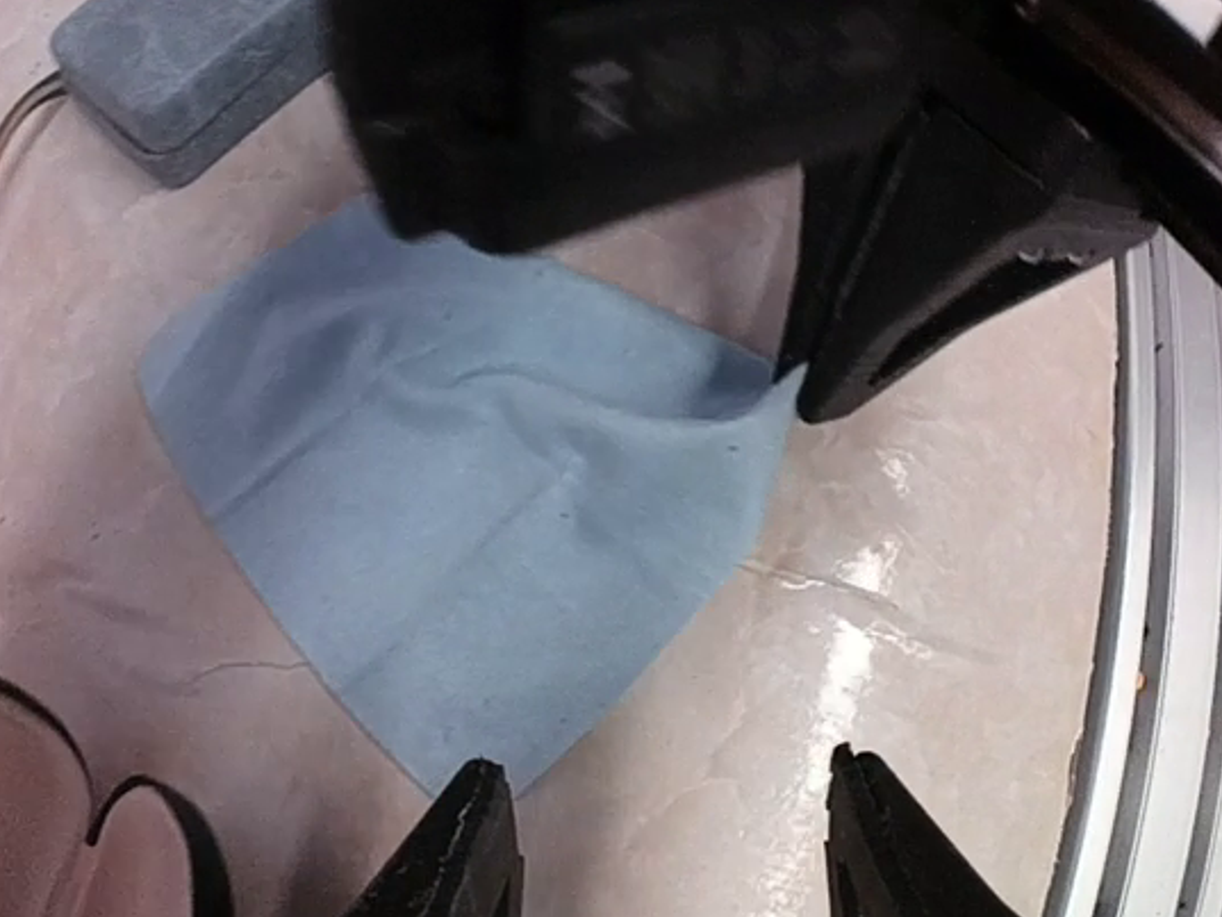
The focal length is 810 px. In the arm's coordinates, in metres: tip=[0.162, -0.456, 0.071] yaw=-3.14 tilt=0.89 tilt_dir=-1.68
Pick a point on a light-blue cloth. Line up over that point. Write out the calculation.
Light-blue cloth: pixel (481, 472)
Going straight down, the gripper lands at: (628, 773)
Error right in the picture ≈ -0.033 m
Error up in the picture ≈ 0.064 m
Picture right, in the arm's axes = (cos(yaw), sin(yaw)) = (cos(-3.14), sin(-3.14)) = (-1.000, -0.002)
Picture up, in the arm's axes = (-sin(yaw), cos(yaw)) = (0.002, -1.000)
Move = error right × picture right + error up × picture up = -0.033 × (-1.000, -0.002) + 0.064 × (0.002, -1.000) = (0.033, -0.064) m
Target = tip + move = (0.162, -0.456) + (0.033, -0.064) = (0.195, -0.520) m
Length of the move = √(0.033² + (-0.064)²) = 0.072 m
Lined up before the move (within 0.02 m)? 0.072 ≥ 0.02, so no
